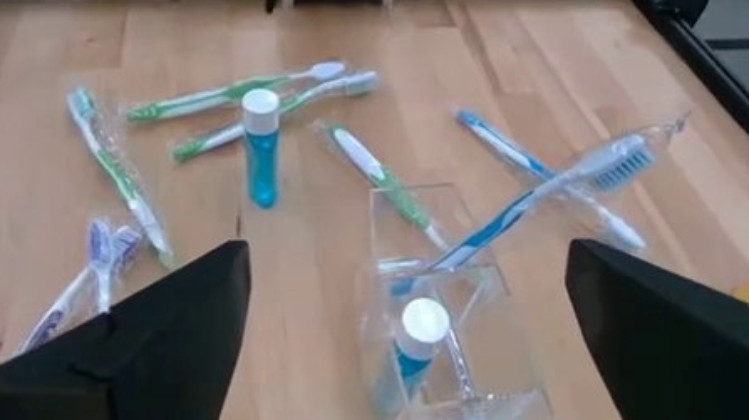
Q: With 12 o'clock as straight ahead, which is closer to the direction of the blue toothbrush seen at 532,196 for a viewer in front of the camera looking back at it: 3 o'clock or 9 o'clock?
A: 9 o'clock
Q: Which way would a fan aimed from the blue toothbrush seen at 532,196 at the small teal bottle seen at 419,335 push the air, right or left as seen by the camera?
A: left
